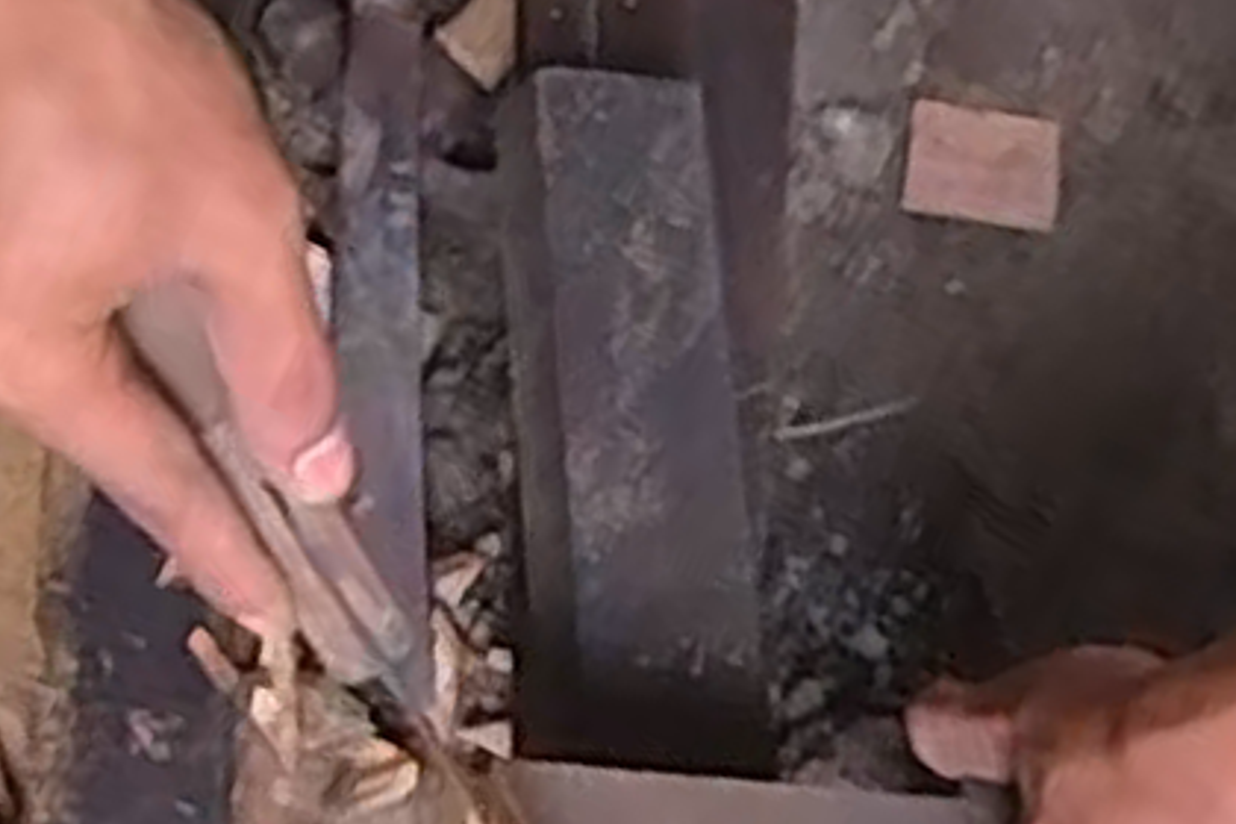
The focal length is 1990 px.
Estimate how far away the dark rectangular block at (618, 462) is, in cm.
56.8
